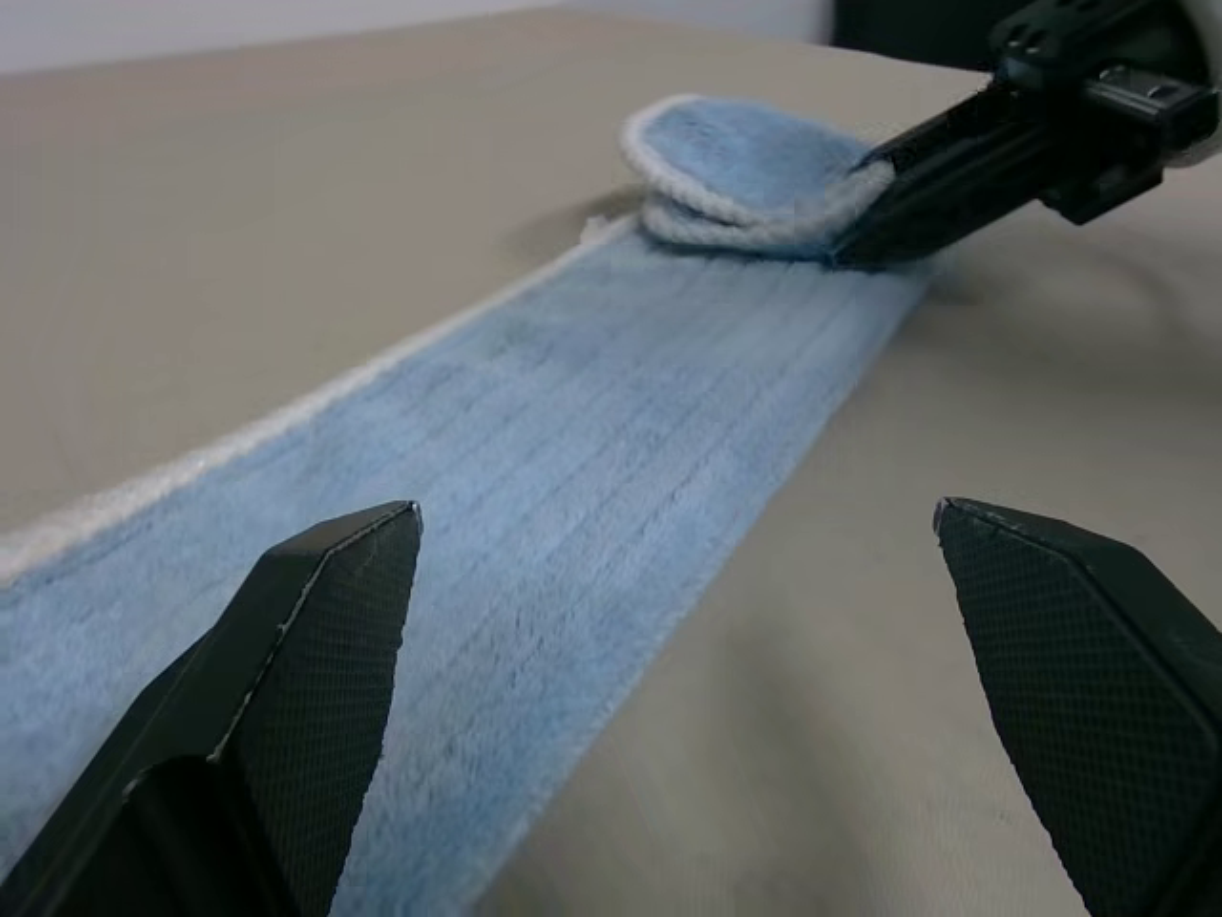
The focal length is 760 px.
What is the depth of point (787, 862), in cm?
11.2
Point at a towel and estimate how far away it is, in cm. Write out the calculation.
Position in the image: (745, 176)
Opposite edges: (631, 165), (880, 191)
Span in the image = sqrt((880 - 631)^2 + (191 - 165)^2) = 250 px
Physical span ≈ 8.7 cm
Distance = focal length * physical span / span in the image = 760 * 8.7 / 250 = 26.4 cm
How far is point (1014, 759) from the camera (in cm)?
8.4
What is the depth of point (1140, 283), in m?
0.265
